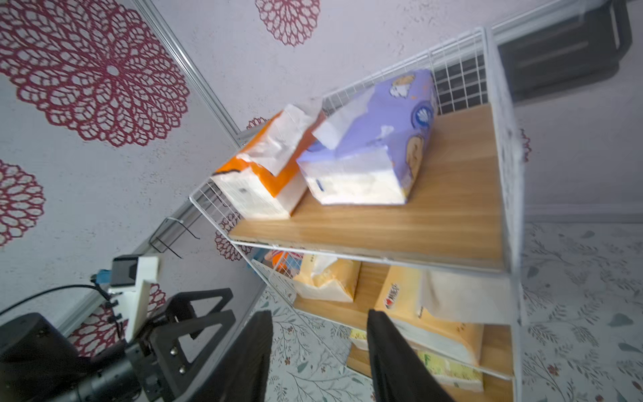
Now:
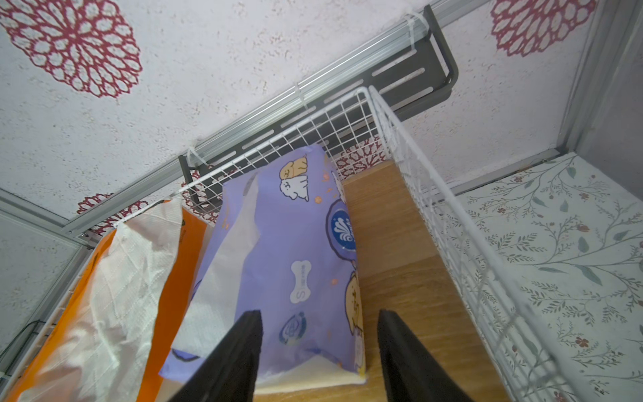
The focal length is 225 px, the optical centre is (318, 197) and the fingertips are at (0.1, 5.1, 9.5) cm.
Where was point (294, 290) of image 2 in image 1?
[380, 133]
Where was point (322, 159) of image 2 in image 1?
[426, 77]
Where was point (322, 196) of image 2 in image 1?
[416, 96]
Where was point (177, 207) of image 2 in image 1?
[319, 102]
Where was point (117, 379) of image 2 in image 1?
[280, 153]
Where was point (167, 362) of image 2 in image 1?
[301, 155]
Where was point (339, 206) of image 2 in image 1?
[427, 103]
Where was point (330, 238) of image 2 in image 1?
[412, 117]
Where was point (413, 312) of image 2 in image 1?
[456, 182]
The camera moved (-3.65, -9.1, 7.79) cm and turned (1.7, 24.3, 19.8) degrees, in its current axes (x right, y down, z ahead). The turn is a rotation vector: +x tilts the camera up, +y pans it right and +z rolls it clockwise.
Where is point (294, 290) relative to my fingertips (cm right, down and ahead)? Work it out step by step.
Match in image 1: (380, 133)
Lens distortion: small, but non-square pixels can throw off triangulation
Depth: about 11.8 cm
Right of the camera: about -1.3 cm
Down from the camera: about 4.6 cm
From the fingertips = (right, down, depth) - fingertips = (-1.3, 4.6, 11.8) - (0.1, 5.1, 9.5) = (-1.4, -0.5, 2.3) cm
Between the fingers? no
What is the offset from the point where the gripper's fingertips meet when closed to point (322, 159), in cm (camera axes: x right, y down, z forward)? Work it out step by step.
Match in image 1: (426, 77)
Lens distortion: small, but non-square pixels can throw off triangulation
Depth: about 17.0 cm
Right of the camera: about 0.3 cm
Down from the camera: about -2.7 cm
From the fingertips = (right, down, depth) - fingertips = (0.3, -2.7, 17.0) - (0.1, 5.1, 9.5) = (0.2, -7.8, 7.5) cm
Between the fingers? no
